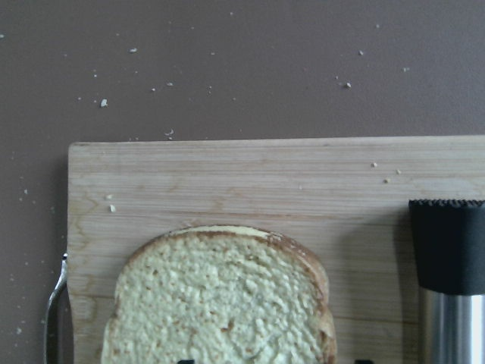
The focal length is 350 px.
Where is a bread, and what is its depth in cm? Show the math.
Pixel: (217, 293)
Edges: (115, 294), (327, 294)
Apparent size = 327 - 115 = 212 px
Actual size ≈ 10.2 cm
Distance from the camera = focal length * actual size / apparent size = 350 * 10.2 / 212 = 16.8 cm
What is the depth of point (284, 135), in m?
0.194
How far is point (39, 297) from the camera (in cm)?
22.2
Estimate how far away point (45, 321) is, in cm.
22.0
